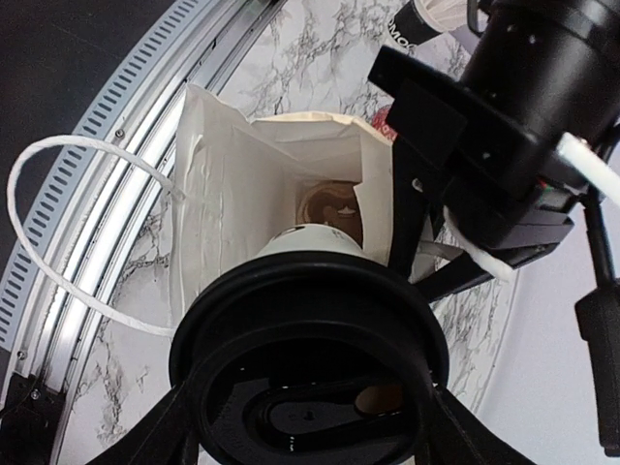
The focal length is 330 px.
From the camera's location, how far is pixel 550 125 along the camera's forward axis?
0.234 ft

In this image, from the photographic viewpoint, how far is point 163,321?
33.7 centimetres

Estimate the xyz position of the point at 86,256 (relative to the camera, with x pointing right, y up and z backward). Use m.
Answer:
(-0.231, -0.028, -0.307)

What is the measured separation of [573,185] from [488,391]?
2.375 ft

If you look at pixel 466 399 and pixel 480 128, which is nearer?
pixel 480 128

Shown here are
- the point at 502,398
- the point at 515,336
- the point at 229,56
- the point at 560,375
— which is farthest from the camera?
the point at 515,336

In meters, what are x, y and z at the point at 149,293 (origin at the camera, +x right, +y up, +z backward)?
(-0.165, -0.068, -0.333)

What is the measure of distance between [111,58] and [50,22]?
0.113 meters

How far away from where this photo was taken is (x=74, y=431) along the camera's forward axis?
275mm

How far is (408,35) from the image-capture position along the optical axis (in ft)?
1.575

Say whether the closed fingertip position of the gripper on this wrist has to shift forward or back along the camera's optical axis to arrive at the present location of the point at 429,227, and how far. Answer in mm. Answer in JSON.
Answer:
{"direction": "forward", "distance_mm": 46}

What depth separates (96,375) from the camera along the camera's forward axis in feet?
0.976

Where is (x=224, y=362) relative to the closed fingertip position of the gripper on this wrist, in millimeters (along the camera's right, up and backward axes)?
(-20, 20, 19)

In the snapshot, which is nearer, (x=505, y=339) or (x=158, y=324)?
(x=158, y=324)

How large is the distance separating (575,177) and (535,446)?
27.28 inches

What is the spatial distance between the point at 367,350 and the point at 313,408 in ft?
0.080

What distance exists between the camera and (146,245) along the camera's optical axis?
33.5cm

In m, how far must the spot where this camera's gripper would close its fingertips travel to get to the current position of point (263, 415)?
0.017

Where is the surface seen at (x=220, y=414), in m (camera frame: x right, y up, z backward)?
(-0.021, -0.048, -0.077)

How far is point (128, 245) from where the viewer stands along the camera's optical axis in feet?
1.072

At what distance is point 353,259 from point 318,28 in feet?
1.588

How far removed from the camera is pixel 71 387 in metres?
0.283

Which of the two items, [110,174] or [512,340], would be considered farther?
[512,340]

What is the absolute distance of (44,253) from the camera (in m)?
0.285

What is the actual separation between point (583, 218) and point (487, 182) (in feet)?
2.596

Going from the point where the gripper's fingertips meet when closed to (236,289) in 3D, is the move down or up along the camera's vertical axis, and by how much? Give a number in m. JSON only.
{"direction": "up", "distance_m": 0.037}

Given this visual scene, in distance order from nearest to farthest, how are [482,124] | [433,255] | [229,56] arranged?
[482,124] → [433,255] → [229,56]
